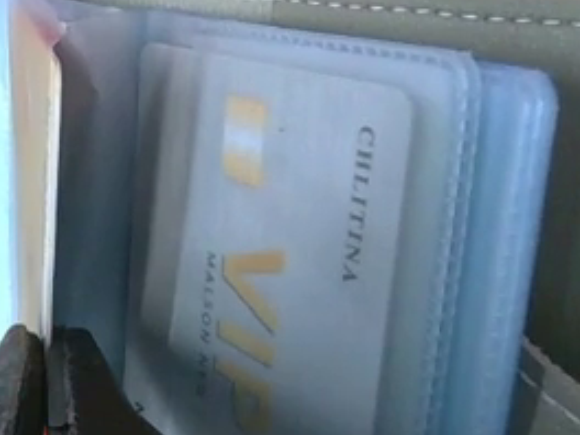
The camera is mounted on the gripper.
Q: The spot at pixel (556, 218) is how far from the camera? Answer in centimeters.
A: About 11.8 centimeters.
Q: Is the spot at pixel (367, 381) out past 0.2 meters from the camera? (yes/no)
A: No.
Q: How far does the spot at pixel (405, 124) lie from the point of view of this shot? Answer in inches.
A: Estimated at 4.3 inches.
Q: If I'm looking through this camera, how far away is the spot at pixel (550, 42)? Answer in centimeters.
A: Depth: 11.5 centimeters.
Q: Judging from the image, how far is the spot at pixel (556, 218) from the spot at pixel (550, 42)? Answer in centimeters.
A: I'd say 2.0 centimeters.
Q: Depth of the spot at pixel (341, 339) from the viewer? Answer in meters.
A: It's 0.117 meters away.
